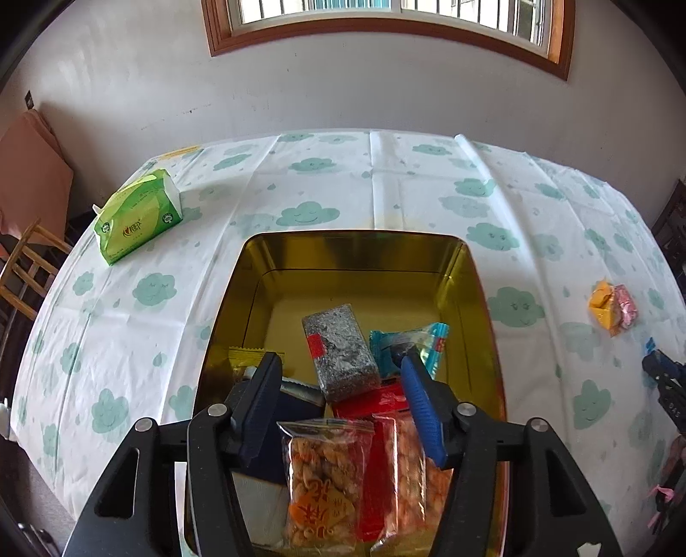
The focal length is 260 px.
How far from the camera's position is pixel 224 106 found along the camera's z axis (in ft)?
2.928

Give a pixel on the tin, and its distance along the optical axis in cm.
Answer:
[471, 274], 17.4 cm

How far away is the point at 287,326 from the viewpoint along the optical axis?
0.689 feet

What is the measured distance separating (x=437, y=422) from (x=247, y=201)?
0.326 m

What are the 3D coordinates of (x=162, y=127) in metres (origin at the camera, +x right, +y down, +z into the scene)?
(-0.933, -0.852, 0.940)

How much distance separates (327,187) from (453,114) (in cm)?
94.6

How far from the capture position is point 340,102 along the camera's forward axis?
881 millimetres

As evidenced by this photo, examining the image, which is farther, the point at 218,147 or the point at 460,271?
the point at 218,147

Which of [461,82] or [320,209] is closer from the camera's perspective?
[320,209]

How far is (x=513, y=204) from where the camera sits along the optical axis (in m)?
0.291

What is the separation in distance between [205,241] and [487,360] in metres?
0.300

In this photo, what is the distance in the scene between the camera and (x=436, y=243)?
7.68 inches

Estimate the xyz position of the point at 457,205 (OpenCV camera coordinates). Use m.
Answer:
(0.143, -0.106, 0.291)

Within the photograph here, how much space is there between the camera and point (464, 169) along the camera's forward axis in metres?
0.343

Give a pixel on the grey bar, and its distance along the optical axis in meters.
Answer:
[340,351], 0.159 meters

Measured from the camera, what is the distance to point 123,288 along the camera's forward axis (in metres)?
0.244

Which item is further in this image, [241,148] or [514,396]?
[241,148]

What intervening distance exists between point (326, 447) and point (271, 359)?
0.070 meters

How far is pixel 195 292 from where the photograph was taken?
0.234 metres
